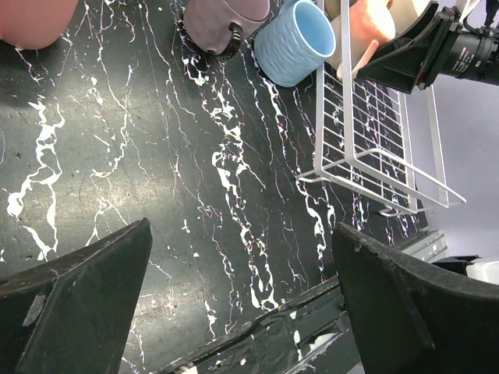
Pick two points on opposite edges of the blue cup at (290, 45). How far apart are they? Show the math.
Actual size ≈ 12.7 cm
Endpoints: (264, 72), (323, 13)
Apparent size = √((323 − 264)² + (72 − 13)²) = 83 px
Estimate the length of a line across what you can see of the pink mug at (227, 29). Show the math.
Actual size ≈ 9.3 cm
Endpoints: (185, 29), (256, 29)
Apparent size = 256 − 185 = 71 px
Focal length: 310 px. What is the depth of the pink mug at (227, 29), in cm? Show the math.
Depth = focal length × actual size / apparent size = 310 × 9.3 / 71 = 40.6 cm
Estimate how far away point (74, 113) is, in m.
0.303
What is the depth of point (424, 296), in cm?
7.2
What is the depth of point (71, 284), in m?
0.082
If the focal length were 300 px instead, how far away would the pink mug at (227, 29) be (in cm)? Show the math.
Depth = focal length × actual size / apparent size = 300 × 9.3 / 71 = 39.3 cm
